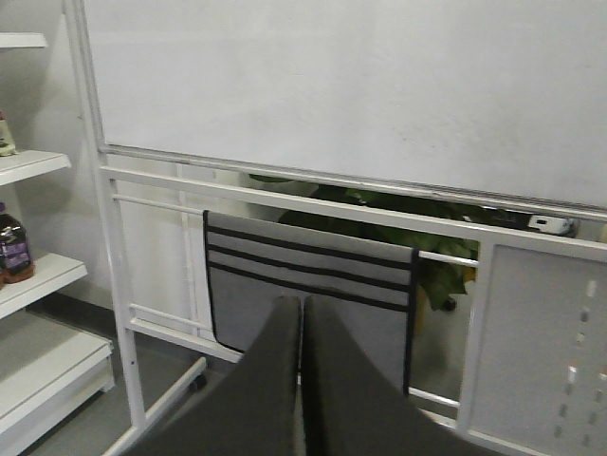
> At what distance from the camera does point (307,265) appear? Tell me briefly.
0.813 metres, roughly.
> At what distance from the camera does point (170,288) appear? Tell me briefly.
1.499 metres, roughly.
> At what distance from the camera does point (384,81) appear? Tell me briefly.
0.665 metres, roughly.
